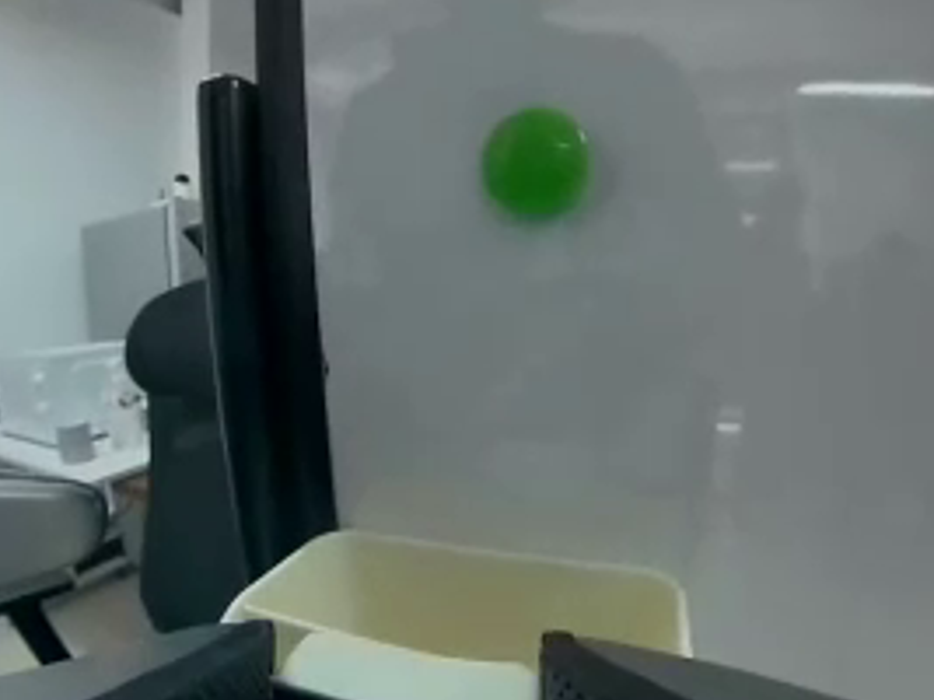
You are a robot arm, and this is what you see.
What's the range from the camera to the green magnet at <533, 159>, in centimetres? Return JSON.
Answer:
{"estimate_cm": 14.0}
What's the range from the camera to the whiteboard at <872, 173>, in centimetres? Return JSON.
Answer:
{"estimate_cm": 11.1}
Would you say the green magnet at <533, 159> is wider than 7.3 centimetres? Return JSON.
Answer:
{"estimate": false}
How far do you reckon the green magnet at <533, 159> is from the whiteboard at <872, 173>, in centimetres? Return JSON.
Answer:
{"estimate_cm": 9.4}
